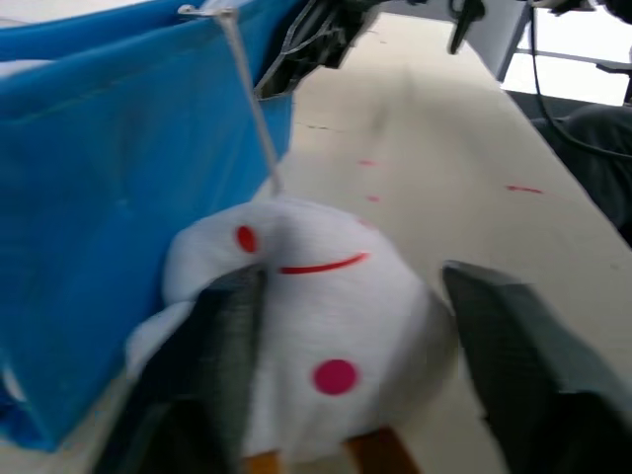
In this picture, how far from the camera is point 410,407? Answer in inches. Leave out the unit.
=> 3.6
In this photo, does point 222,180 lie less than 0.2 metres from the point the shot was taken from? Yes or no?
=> Yes
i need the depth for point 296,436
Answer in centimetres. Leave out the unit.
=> 8.2
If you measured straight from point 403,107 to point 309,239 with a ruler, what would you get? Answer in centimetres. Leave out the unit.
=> 22.6
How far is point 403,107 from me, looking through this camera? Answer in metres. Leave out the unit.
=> 0.286
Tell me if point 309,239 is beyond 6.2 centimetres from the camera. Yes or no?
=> Yes
